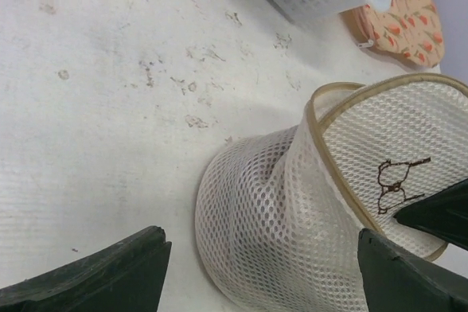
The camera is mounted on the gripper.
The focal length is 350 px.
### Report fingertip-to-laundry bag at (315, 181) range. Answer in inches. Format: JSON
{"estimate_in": 2.3}

